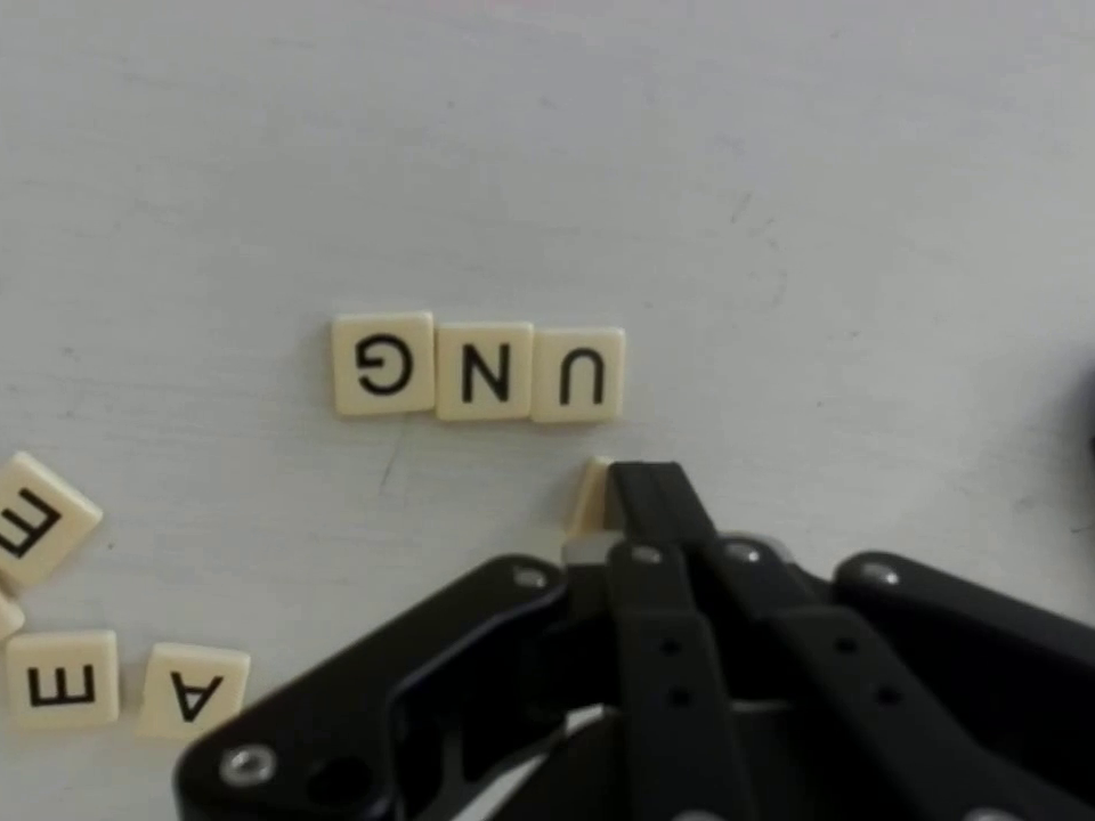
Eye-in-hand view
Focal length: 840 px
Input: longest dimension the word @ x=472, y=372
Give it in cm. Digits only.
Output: 5.7
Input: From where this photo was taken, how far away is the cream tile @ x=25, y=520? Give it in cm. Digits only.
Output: 15.0
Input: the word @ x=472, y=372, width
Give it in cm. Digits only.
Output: 1.9
